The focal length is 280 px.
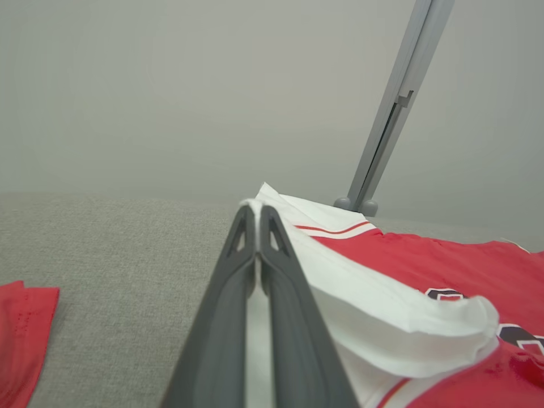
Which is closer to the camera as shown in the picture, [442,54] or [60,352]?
[60,352]

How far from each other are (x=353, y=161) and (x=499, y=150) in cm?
34.4

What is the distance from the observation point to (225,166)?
62.9cm

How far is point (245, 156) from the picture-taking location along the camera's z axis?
24.31 inches

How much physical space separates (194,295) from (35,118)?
1.947 feet

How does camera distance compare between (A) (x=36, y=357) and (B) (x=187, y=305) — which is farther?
(B) (x=187, y=305)

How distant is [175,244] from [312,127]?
41.7cm

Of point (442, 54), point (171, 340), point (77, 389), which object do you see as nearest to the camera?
point (77, 389)

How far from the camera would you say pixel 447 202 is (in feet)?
2.358

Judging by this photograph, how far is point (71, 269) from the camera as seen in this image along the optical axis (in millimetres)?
225

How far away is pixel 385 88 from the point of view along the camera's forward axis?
0.556 meters

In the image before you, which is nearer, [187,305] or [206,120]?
[187,305]

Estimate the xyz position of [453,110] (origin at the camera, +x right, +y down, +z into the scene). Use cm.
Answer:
(38.9, -20.0, 59.2)

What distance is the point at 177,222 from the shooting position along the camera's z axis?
0.305 metres

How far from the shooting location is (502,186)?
0.692 metres

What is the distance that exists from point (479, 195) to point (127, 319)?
32.08 inches

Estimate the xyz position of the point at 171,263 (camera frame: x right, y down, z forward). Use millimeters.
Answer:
(-89, 53, 249)

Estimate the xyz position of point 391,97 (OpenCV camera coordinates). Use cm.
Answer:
(24.7, -22.0, 56.9)

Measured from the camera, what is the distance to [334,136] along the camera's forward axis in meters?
0.602

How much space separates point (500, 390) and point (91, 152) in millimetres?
725

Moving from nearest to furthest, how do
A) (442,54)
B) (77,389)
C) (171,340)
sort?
(77,389), (171,340), (442,54)

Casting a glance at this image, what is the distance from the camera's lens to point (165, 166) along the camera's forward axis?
0.623 metres

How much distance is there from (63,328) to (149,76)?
47.6cm
